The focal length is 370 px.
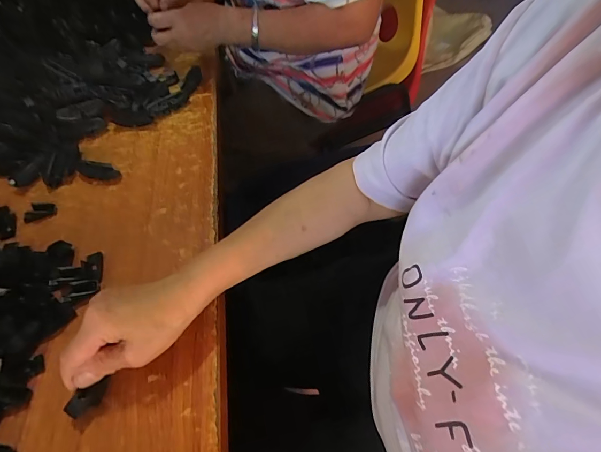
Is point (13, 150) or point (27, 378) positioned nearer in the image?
point (27, 378)

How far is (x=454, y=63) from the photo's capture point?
199.7cm

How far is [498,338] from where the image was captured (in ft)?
0.729

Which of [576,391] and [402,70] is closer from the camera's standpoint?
[576,391]

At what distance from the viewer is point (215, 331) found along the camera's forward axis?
0.373 metres

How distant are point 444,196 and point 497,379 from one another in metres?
0.127

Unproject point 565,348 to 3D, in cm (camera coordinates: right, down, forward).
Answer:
(12.9, 6.0, 18.0)

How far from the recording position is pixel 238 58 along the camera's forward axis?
2.833 ft

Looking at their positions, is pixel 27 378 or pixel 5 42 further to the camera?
pixel 5 42

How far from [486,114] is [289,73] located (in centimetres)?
62.1

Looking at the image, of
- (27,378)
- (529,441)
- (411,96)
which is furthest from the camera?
(411,96)

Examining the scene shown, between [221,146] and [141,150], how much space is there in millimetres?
289

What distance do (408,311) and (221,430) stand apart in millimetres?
189

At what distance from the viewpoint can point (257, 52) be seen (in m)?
0.797

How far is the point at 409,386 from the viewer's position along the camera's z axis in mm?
296

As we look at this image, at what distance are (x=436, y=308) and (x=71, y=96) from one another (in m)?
0.655

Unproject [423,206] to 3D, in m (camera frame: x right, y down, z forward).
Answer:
(0.099, -0.016, 0.299)

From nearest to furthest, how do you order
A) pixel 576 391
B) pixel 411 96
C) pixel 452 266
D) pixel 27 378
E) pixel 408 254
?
pixel 576 391 < pixel 452 266 < pixel 408 254 < pixel 27 378 < pixel 411 96

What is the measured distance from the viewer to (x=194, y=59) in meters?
0.770

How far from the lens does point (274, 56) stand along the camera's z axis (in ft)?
2.550

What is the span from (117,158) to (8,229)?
0.559 ft

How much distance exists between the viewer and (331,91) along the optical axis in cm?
81.0

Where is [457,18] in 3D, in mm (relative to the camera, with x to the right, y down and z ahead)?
(970, -1281, 2291)
